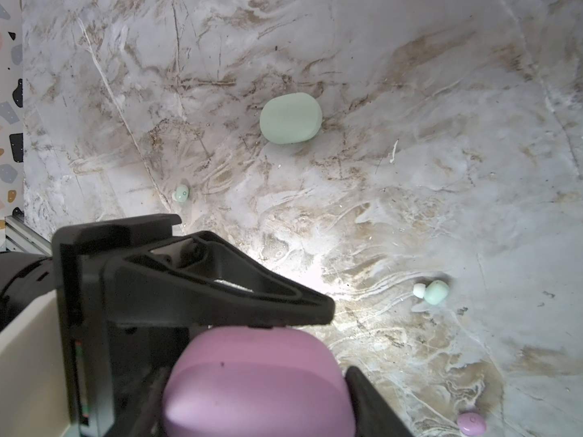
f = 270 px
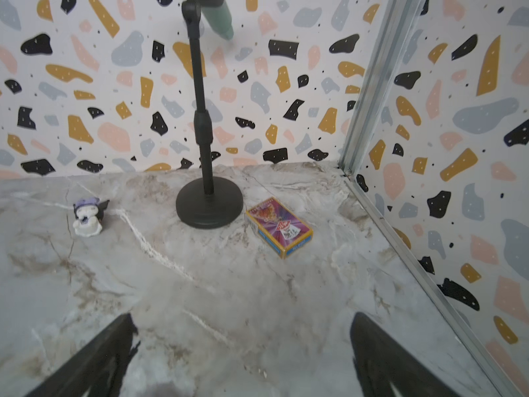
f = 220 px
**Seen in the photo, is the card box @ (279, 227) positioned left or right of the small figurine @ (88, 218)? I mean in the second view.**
right

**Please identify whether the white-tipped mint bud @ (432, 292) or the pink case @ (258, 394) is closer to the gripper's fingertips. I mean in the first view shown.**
pink case

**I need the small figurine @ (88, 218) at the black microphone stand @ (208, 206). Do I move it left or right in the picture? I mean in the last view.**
right

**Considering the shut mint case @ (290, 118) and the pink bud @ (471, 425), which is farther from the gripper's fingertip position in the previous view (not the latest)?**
pink bud

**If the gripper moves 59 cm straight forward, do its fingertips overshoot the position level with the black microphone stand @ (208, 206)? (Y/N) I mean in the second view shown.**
Y

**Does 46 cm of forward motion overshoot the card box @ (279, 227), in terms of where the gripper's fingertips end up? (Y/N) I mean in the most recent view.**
Y

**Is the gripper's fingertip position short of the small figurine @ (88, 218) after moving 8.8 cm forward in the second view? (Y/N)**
Y

